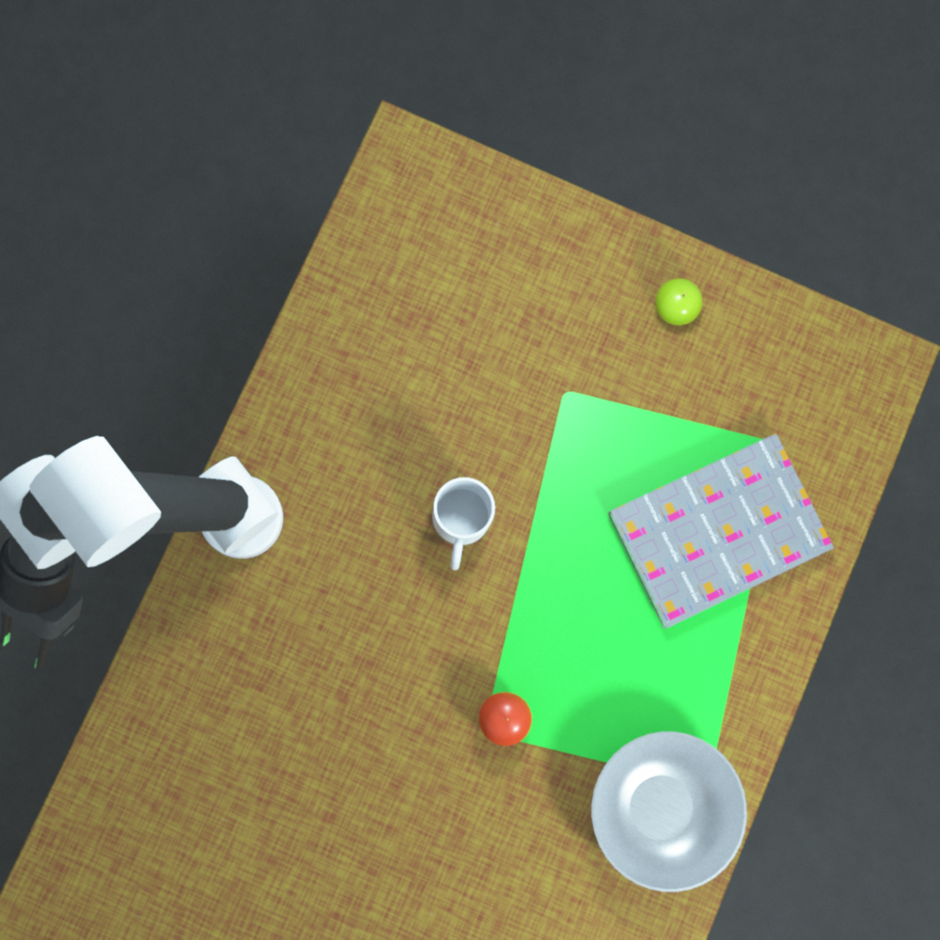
How far off is the bowl seen at [668, 811] from whoever took this picture in metres? Roughly is fine. Number only. -> 1.8
How long would a straight line from the bowl seen at [668, 811] to the book seen at [720, 530] be in metres? Roughly is fine. Number only. -> 0.4
Is the gap between the camera and the mug seen at [462, 513] smaller than 1 metre? (Y/N) -> N
Is point [502, 756] or point [133, 455] the nearer one? -> point [502, 756]
